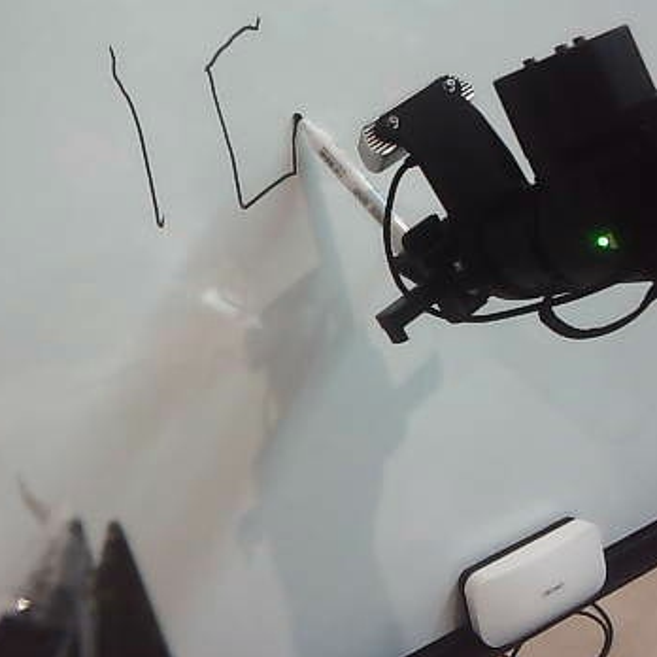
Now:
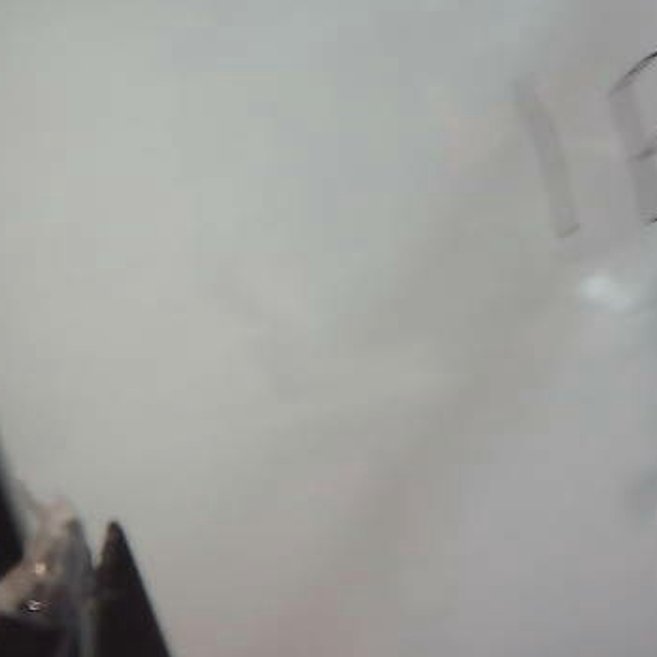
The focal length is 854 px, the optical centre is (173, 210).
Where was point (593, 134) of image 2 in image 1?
[184, 116]
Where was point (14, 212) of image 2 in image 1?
out of view
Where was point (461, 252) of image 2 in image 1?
[52, 247]
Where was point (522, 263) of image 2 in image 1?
[117, 257]
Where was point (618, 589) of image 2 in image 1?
[226, 606]
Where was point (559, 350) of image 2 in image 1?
[159, 351]
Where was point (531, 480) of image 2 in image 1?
[134, 500]
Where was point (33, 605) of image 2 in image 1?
on the gripper
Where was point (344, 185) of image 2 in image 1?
out of view
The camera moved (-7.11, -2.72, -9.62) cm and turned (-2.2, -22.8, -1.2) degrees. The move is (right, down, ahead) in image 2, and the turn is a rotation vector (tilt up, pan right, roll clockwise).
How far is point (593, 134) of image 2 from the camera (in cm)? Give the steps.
Same point in image 1: (184, 116)
Lens distortion: small
Corrected for the turn = (184, 116) rotated by (2.2, 22.8, 1.2) degrees = (549, 76)
Disparity in y = 76 - 134 = -58 px
Pixels from centre = 76 - 210 = -134 px
Depth = (focal length · move down - pixels from centre · move ahead) / disparity = (854 · (-2.72) - (-134) · (-9.62)) / (-58) = (-2322.88 - 1289.08) / (-58) = -3611.96 / (-58) = 62.3 cm
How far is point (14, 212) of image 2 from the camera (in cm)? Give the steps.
Same point in image 1: out of view, so can't triangulate
Depth by eye ≈ 63.7 cm
